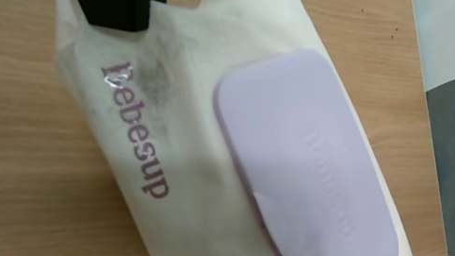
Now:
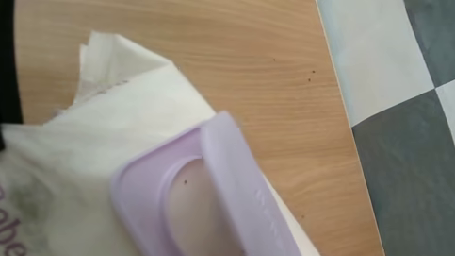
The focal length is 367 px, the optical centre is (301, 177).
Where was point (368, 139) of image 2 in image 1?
[442, 105]
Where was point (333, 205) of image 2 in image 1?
[399, 164]
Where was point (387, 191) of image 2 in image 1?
out of view
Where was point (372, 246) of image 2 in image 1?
[432, 211]
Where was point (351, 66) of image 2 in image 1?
[435, 29]
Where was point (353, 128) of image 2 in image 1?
[427, 93]
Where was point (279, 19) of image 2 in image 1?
out of view
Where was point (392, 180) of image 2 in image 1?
out of view
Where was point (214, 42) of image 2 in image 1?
out of view
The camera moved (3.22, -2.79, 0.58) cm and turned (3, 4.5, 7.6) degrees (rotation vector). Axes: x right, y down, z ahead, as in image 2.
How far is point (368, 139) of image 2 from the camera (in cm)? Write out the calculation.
In image 1: (442, 105)
Lens distortion: small
Corrected for the turn = (442, 105) rotated by (-3, -4.5, -7.6) degrees = (400, 111)
Shift in x = 400 − 368 = 32 px
Pixels from centre = 400 − 301 = 99 px
Depth = (focal length × move right − pixels from centre × move ahead) ÷ shift = (367 × 3.22 − 99 × 0.58) ÷ 32 = (1181.74 − 57.42) ÷ 32 = 1124.32 ÷ 32 = 35.1 cm
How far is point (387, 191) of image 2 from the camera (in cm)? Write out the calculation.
In image 1: out of view, so can't triangulate
Estimated depth ≈ 33.3 cm
